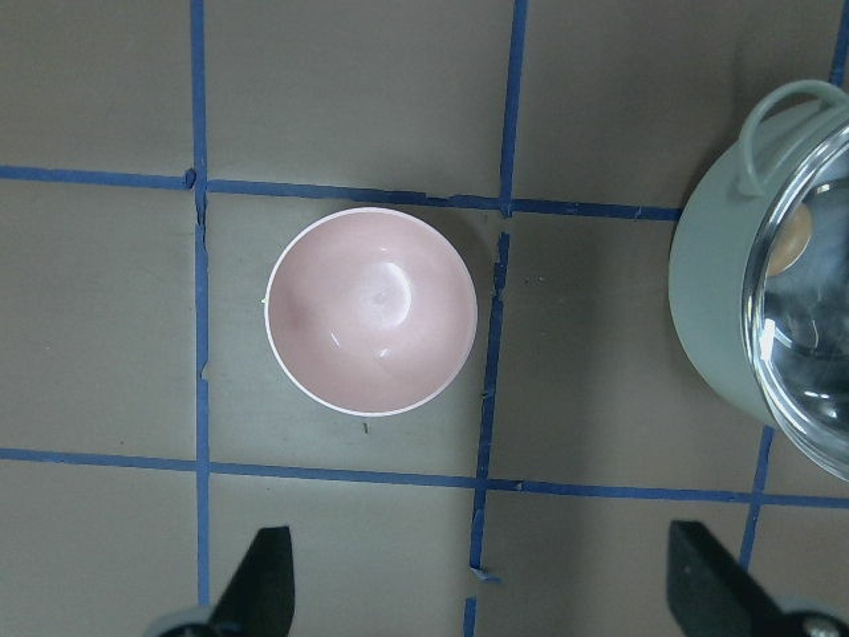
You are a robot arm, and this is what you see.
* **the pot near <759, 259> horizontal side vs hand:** Right.
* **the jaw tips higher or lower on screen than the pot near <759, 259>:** Lower.
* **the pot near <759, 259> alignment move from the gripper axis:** 18cm right, then 7cm up.
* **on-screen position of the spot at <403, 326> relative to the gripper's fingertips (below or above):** Above.
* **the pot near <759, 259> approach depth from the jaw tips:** 21cm.
